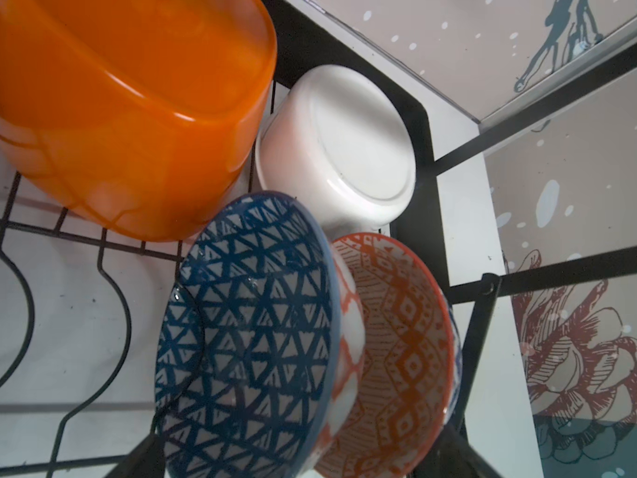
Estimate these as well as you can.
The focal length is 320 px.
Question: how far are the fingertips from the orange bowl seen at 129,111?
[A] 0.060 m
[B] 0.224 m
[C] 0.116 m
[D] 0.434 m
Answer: C

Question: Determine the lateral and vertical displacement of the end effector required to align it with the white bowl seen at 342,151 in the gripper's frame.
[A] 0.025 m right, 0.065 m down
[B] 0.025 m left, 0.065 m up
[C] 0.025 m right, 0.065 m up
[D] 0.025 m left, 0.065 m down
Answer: C

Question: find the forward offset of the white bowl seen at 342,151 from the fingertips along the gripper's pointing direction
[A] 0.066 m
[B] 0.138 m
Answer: B

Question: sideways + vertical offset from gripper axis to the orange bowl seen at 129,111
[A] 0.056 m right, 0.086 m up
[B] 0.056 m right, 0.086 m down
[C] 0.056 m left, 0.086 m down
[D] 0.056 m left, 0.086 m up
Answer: D

